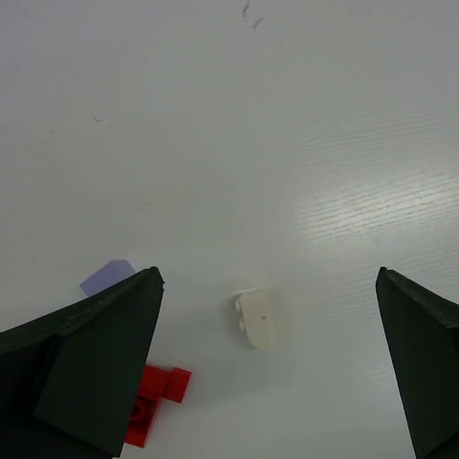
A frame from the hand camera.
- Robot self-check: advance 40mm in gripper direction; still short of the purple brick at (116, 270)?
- Yes
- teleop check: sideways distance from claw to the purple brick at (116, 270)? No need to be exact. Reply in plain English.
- Best guess: 136mm left.
